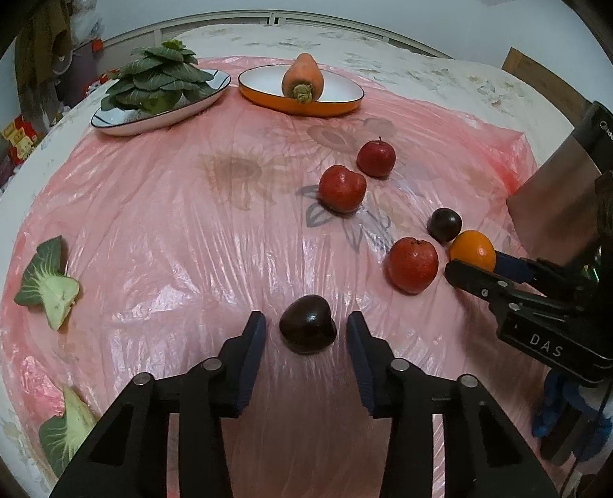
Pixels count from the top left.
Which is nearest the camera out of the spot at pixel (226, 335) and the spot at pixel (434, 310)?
The spot at pixel (226, 335) is nearer the lens.
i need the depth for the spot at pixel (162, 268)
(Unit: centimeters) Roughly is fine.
12 centimetres.
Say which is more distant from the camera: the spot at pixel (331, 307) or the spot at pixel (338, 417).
The spot at pixel (331, 307) is farther.
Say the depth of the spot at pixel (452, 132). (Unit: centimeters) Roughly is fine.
Approximately 29 centimetres.
